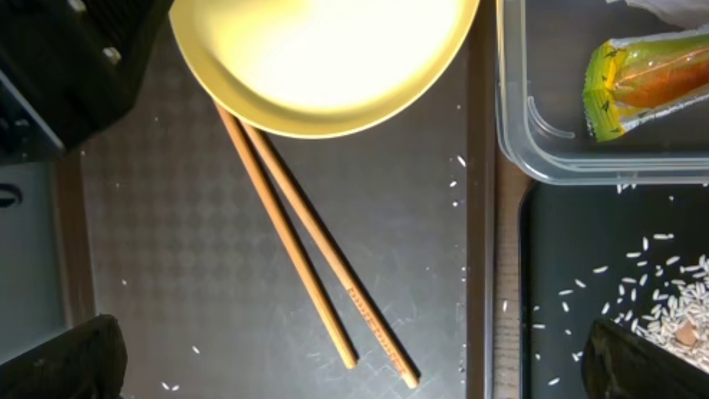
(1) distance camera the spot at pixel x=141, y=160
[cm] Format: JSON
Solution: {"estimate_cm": 32.1}
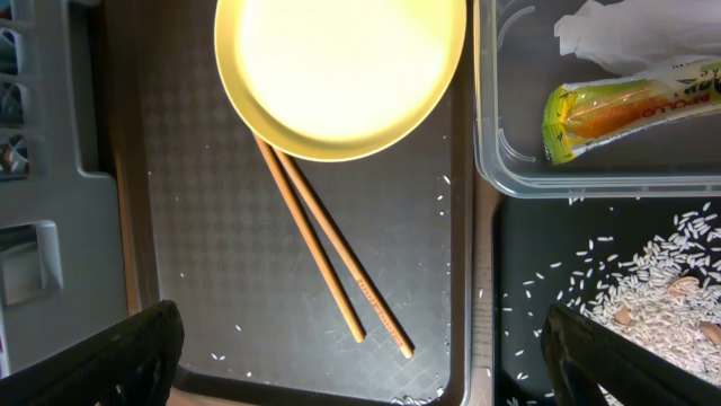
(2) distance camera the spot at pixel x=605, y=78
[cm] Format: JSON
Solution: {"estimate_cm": 22.9}
